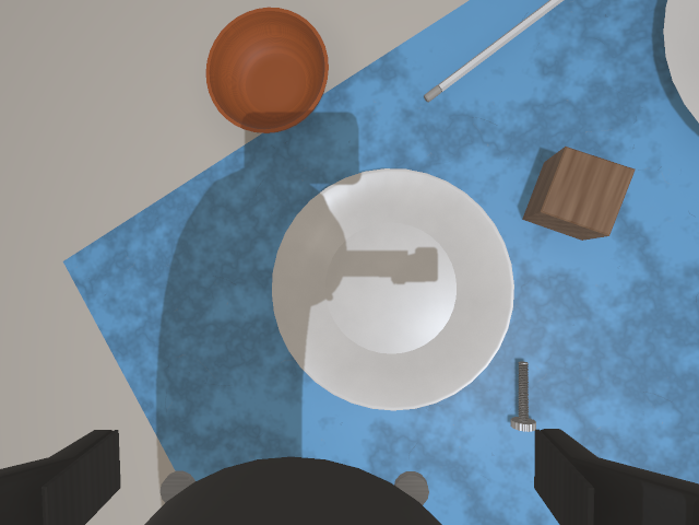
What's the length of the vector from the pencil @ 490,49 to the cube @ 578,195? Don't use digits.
one hundred forty-six millimetres
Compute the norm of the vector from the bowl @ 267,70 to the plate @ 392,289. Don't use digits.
two hundred twenty-two millimetres
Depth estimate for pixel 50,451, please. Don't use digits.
four hundred nineteen millimetres
